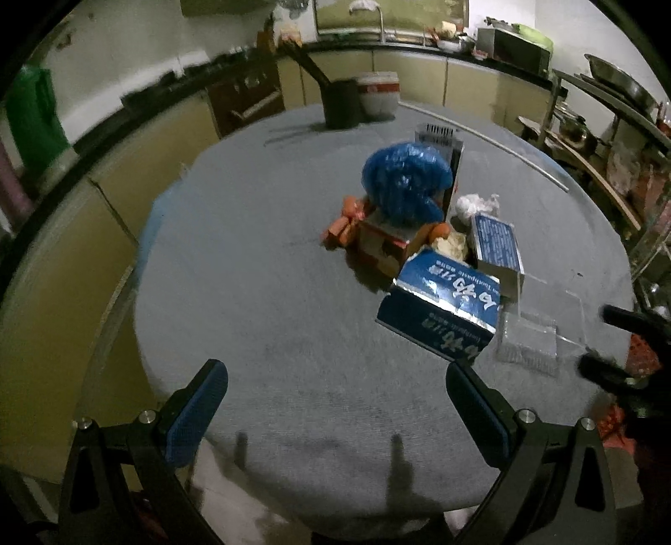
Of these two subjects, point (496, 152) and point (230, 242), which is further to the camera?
point (496, 152)

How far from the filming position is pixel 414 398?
17.8 centimetres

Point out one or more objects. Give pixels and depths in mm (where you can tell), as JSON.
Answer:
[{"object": "metal rack", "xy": [607, 97]}, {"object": "orange carton", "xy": [384, 245], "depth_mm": 228}, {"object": "red-and-white container", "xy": [380, 94], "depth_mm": 425}, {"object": "crumpled blue plastic bag", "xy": [405, 182], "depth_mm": 185}, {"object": "dark bin", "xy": [342, 105], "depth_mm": 427}, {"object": "clear plastic tray", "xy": [531, 340]}]

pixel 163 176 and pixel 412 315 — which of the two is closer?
pixel 412 315

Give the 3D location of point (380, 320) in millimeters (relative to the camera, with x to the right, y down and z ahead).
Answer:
(38, 29, 218)

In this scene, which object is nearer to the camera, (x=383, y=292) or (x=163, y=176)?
(x=383, y=292)

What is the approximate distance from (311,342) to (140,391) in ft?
1.693

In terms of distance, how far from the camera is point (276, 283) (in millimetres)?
248

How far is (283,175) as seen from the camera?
36.2 cm

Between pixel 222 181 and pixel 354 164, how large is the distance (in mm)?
217

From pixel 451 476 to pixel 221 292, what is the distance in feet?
0.874

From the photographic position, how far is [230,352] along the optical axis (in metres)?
0.208

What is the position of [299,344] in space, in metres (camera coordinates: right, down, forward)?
(-0.030, 0.048, 0.211)

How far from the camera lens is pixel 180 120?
446 millimetres

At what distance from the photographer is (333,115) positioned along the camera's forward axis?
449mm

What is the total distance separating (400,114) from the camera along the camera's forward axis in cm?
52.2

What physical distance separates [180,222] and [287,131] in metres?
0.319

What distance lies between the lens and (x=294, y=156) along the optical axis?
0.399m
